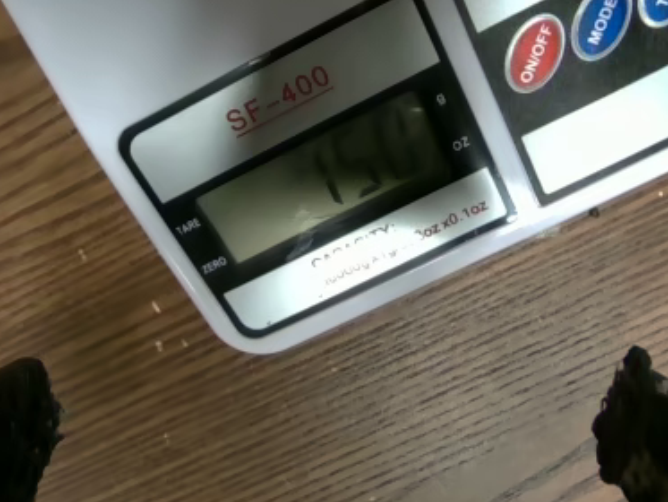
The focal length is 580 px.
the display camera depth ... 12 cm
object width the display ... 2 cm
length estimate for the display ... 5 cm
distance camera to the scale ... 12 cm
